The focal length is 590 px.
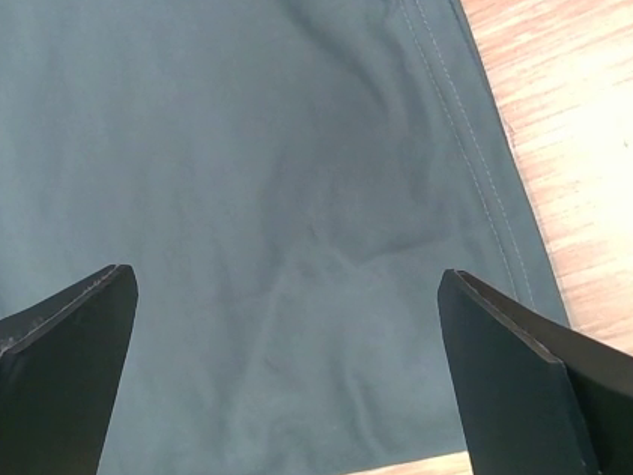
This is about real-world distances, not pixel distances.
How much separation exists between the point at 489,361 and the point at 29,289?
29.0 cm

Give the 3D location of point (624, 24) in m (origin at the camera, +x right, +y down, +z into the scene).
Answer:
(0.123, -0.085, 0.235)

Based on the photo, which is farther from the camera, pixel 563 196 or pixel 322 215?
pixel 322 215

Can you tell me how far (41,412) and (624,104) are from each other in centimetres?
24.0

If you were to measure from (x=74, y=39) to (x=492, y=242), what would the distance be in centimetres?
22.6

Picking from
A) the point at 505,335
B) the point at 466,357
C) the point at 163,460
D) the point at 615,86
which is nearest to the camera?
the point at 505,335

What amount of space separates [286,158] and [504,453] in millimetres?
193

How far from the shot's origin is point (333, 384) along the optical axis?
302 mm

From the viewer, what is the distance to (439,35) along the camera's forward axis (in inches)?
9.83

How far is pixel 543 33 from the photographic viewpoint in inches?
9.52

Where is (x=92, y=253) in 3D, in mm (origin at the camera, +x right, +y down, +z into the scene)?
(-121, 8, 313)

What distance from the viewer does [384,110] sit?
263 mm

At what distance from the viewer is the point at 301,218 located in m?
0.284

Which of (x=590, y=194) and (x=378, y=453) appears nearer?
(x=590, y=194)

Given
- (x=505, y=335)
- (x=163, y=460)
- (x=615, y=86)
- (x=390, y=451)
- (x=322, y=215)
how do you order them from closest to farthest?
(x=505, y=335) < (x=615, y=86) < (x=322, y=215) < (x=390, y=451) < (x=163, y=460)

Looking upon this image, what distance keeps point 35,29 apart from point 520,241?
10.20 inches

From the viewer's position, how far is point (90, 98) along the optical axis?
29.2cm

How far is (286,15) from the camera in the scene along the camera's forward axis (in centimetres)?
26.2

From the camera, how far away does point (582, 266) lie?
0.262 meters

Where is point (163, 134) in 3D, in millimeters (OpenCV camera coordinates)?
(-76, -51, 288)

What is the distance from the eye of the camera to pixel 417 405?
0.295 meters

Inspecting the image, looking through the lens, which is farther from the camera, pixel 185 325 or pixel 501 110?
pixel 185 325

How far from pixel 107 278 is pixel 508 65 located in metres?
0.192
